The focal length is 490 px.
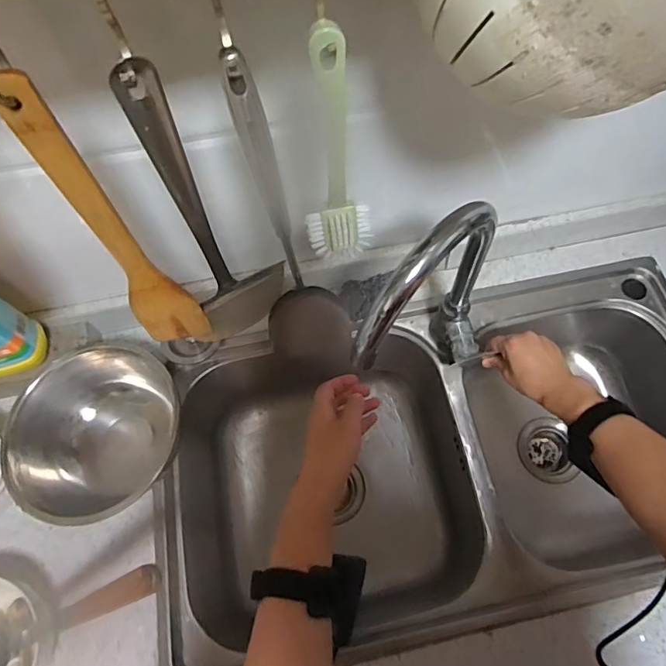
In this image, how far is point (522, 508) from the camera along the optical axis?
78.8 cm

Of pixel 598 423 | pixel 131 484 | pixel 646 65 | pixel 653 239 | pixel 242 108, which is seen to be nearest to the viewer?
pixel 646 65

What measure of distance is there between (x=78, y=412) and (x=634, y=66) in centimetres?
66.9

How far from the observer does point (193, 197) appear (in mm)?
383

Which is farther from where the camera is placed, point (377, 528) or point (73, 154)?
point (377, 528)

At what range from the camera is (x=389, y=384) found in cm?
85.5

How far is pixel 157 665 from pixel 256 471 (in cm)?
29.5

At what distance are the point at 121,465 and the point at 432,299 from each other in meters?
0.49

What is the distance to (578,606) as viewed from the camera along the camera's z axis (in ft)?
1.78

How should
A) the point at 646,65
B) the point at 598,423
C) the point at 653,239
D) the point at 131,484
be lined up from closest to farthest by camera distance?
1. the point at 646,65
2. the point at 598,423
3. the point at 131,484
4. the point at 653,239

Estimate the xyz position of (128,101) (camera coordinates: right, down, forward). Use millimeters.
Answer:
(-117, -133, 292)

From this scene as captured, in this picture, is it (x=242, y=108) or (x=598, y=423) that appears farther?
(x=598, y=423)

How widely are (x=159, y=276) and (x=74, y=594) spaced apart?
419 millimetres

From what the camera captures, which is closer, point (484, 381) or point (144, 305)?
point (144, 305)

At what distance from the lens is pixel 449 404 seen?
0.68 meters

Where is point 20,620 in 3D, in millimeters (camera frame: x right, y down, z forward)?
(-356, 330, 588)

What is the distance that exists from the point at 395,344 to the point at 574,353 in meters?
0.30

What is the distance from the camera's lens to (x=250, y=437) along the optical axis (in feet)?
2.68

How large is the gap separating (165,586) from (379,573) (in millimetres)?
310

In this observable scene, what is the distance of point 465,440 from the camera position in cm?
66.0

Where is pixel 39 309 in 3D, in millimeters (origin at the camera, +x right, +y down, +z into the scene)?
(-376, -30, 661)

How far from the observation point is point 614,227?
71.9 centimetres

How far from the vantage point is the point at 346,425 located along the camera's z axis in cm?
46.0
